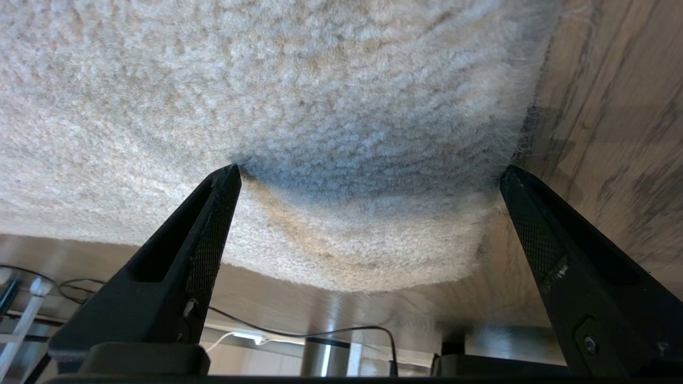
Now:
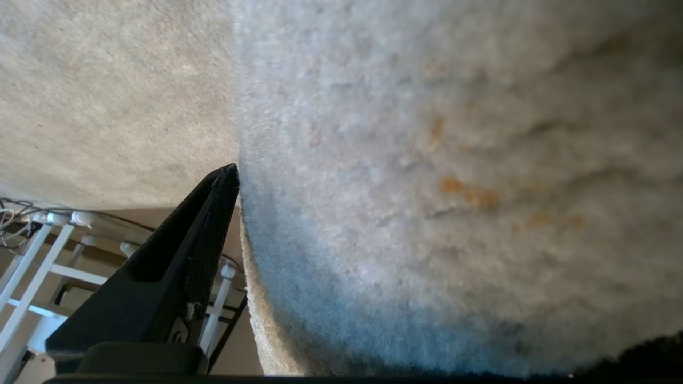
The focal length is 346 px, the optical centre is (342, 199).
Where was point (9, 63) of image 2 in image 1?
out of view
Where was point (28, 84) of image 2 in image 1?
out of view
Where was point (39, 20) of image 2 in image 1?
out of view
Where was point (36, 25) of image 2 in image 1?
out of view
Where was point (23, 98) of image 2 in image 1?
out of view
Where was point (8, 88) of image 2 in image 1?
out of view
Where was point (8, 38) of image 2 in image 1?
out of view
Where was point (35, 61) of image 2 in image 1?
out of view
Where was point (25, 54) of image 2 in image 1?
out of view
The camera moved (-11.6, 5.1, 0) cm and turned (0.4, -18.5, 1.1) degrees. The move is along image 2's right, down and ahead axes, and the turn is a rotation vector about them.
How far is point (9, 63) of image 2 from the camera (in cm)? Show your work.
In image 1: out of view, so can't triangulate
Estimated depth ≈ 30.0 cm
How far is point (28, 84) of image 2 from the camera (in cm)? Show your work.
In image 1: out of view, so can't triangulate
Estimated depth ≈ 32.9 cm
